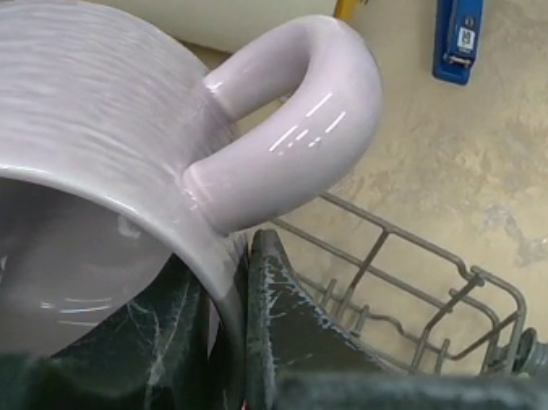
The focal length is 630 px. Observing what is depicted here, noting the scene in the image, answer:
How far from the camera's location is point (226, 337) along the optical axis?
11.6 centimetres

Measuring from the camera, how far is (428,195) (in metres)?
0.50

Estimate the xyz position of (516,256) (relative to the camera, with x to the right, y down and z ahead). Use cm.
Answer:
(18.3, 3.9, 48.3)

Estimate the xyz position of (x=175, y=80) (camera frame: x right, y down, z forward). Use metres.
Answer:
(-0.021, -0.027, 0.133)

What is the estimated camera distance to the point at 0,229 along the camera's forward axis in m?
0.16

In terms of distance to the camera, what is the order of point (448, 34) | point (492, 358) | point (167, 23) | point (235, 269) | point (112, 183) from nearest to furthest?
point (112, 183), point (235, 269), point (492, 358), point (167, 23), point (448, 34)

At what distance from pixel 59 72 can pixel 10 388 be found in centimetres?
9.0

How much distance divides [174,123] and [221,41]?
1.126 ft

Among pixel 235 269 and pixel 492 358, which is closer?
pixel 235 269

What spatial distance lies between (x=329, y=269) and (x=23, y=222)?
309mm

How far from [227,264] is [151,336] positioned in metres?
0.03

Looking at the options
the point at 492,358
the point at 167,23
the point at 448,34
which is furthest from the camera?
the point at 448,34

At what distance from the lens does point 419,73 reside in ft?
1.82

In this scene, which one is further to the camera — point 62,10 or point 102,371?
point 62,10

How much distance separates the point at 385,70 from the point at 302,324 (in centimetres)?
48.9

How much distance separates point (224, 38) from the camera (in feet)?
1.43

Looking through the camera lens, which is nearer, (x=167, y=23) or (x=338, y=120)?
(x=338, y=120)

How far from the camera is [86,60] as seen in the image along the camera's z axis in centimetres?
11.9

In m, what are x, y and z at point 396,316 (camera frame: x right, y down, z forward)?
(0.084, 0.076, 0.443)

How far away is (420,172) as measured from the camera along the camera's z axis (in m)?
0.51

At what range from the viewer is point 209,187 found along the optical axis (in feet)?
0.36

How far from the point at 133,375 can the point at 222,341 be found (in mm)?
45

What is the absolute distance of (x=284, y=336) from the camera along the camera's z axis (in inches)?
3.45
